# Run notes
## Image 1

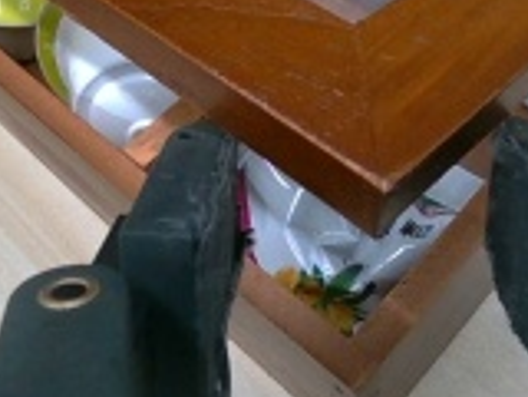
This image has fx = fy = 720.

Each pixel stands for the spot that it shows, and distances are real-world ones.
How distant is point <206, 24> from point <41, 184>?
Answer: ~13.0 cm.
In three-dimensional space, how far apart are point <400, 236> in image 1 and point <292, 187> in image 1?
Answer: ~2.6 cm.
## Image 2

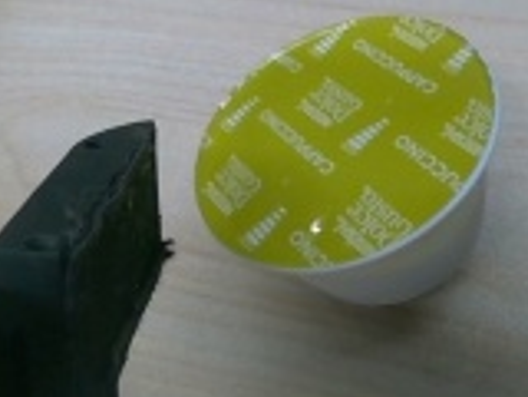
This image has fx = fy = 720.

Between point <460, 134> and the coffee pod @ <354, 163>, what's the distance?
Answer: ~1.5 cm.
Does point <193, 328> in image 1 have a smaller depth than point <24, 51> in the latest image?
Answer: Yes.
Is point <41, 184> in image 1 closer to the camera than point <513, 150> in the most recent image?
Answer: No.
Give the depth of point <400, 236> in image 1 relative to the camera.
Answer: ~15.5 cm.
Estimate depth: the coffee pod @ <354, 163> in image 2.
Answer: ~9.7 cm.
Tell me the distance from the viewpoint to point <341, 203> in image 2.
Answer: ~9.6 cm.
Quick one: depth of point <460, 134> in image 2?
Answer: ~9.2 cm.
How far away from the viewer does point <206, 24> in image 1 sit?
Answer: ~9.8 cm.
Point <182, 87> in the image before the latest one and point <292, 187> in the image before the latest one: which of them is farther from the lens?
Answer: Point <292, 187> in the image before the latest one.
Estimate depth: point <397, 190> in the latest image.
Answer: ~9.4 cm.
